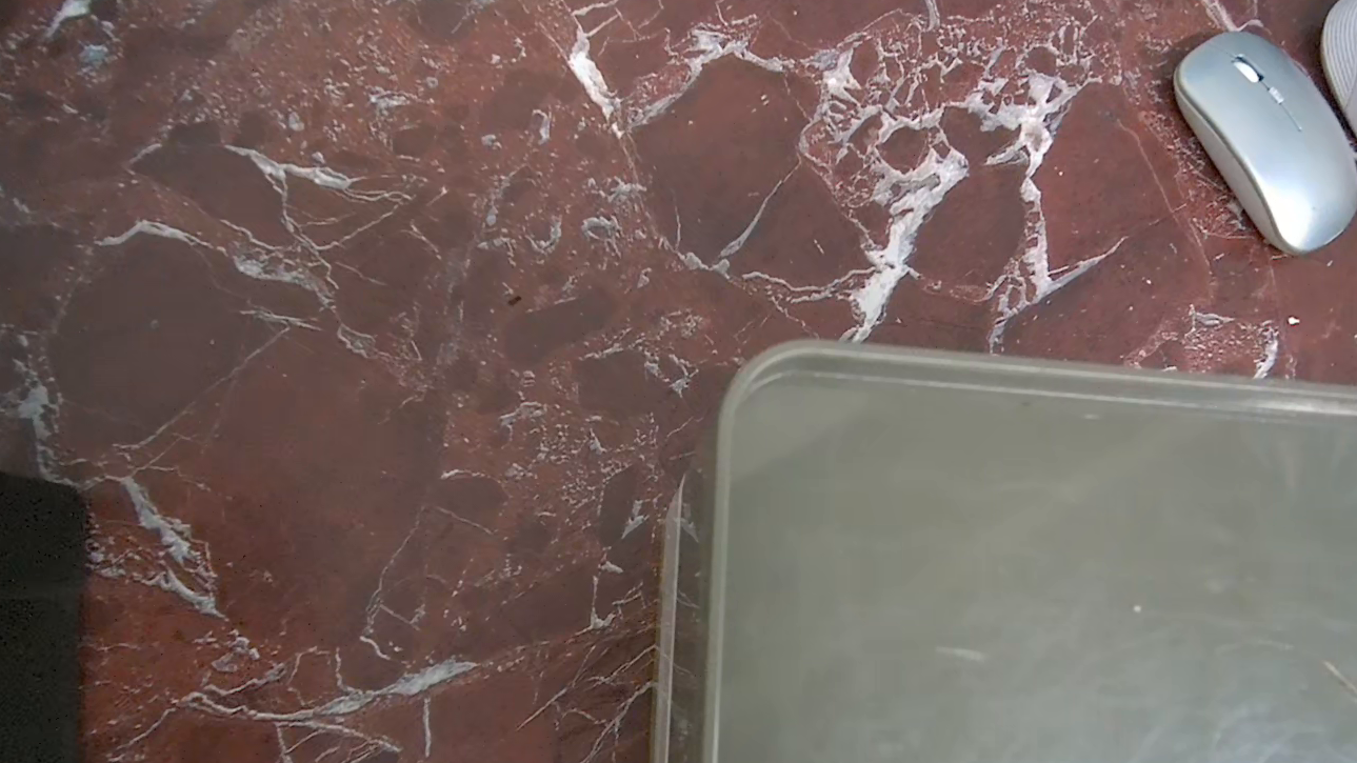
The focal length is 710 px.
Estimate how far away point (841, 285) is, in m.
0.336
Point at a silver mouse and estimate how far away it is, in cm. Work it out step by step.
Pixel: (1258, 112)
Edge pixels: (1210, 39), (1336, 235)
Size in pixels = √((1336 − 1210)² + (235 − 39)²) = 233 px
Real size ≈ 11.0 cm
Distance = focal length × real size / size in pixels = 710 × 11.0 / 233 = 33.5 cm
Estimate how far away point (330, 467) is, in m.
0.305
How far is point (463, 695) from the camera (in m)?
0.299
